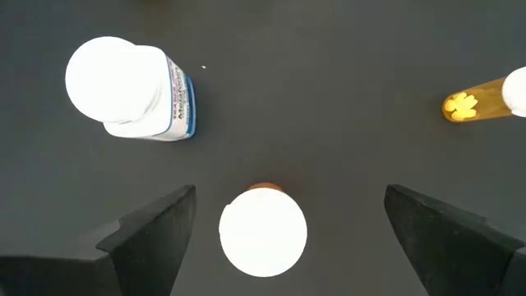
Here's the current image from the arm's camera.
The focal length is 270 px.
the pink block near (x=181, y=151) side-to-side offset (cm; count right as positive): Not in the image
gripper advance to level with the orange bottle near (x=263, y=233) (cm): 1.5
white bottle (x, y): (x=131, y=89)
